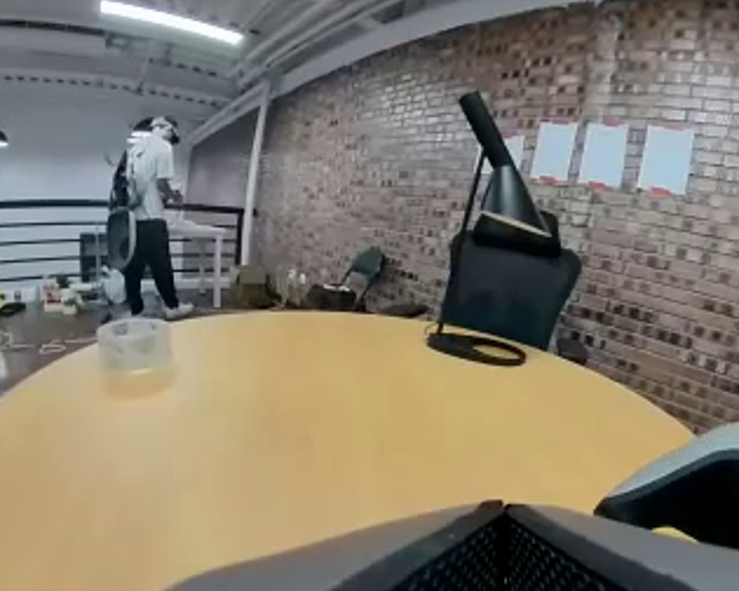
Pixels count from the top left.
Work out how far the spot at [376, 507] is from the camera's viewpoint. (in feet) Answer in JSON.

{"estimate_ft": 0.9}

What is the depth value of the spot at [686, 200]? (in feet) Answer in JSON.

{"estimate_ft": 3.5}

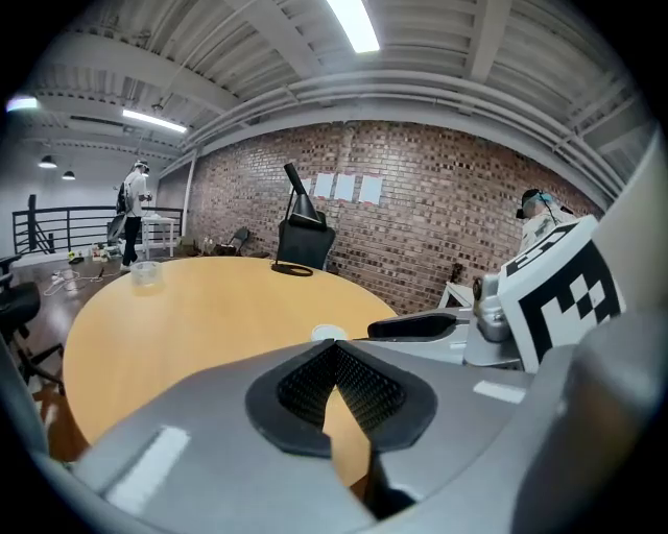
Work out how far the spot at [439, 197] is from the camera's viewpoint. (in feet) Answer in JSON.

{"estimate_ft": 4.4}

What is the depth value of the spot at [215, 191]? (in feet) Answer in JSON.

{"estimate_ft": 8.8}

